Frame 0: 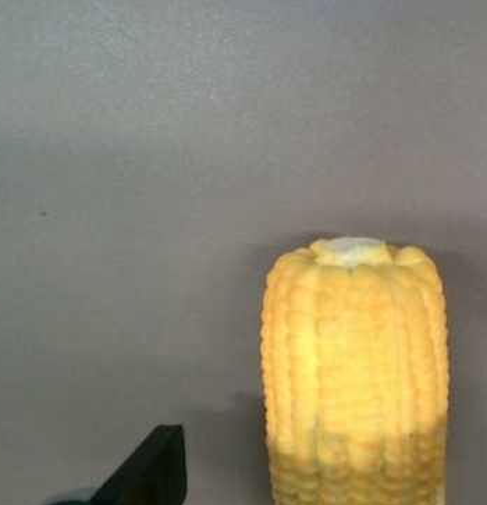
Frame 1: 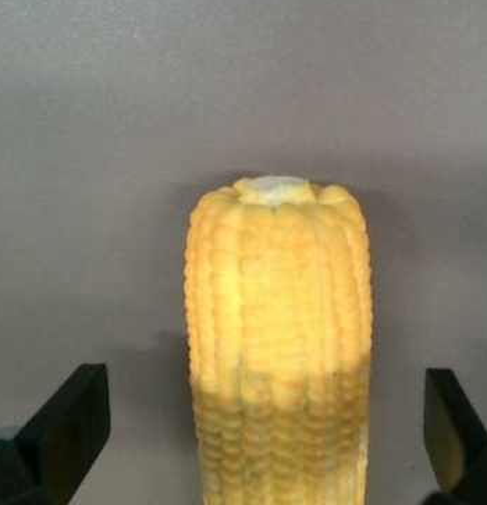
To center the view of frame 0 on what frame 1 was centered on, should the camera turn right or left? right
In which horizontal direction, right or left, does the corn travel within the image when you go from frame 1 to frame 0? right
